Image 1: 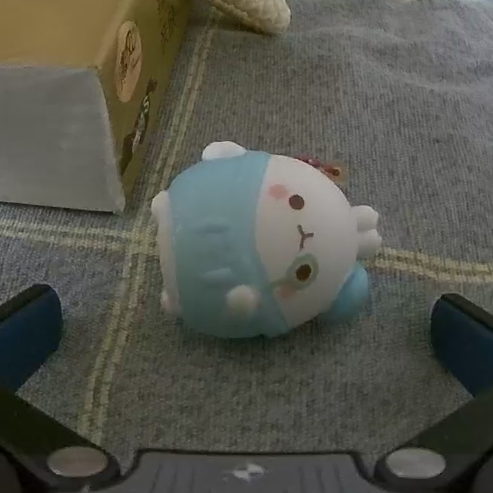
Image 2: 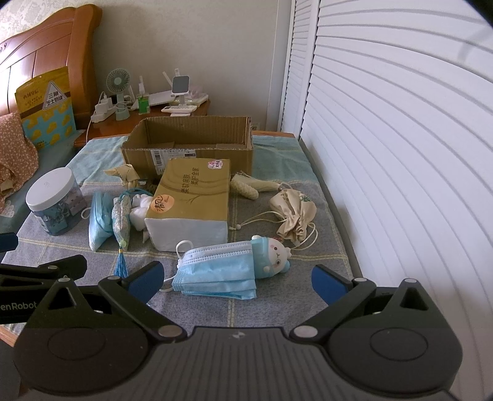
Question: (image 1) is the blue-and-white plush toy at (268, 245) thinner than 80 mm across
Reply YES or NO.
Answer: YES

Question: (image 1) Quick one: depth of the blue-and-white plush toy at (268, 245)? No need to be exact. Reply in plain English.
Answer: 125 mm or so.

